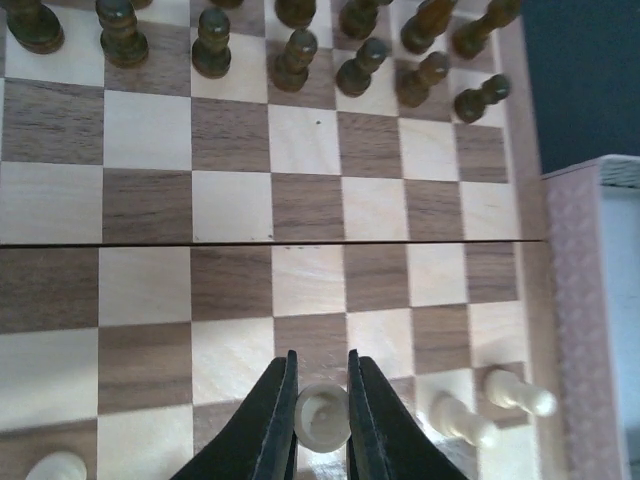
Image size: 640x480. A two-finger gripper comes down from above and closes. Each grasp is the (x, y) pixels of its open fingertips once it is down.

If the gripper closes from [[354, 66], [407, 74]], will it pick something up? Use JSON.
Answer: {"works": false, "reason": "misses"}

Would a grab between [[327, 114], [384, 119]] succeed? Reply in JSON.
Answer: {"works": false, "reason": "misses"}

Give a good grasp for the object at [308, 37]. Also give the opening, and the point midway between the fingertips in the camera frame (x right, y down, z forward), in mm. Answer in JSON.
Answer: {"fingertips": [[248, 47], [330, 93]], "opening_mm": 37, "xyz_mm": [-13, -70, 160]}

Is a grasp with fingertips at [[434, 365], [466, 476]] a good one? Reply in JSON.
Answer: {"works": true}

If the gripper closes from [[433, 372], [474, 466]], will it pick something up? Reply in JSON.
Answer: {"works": true}

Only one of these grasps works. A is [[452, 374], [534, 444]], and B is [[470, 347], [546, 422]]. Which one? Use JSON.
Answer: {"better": "B", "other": "blocked"}

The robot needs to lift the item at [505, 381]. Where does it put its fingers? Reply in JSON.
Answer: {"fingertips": [[475, 355], [537, 423]]}

